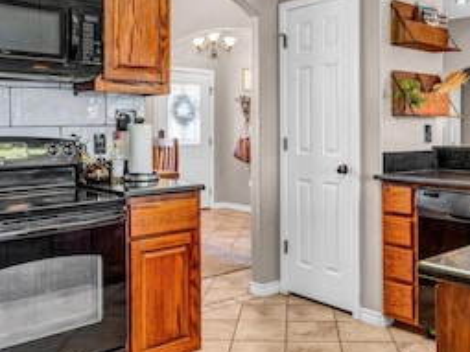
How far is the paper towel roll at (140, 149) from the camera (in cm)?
273.6
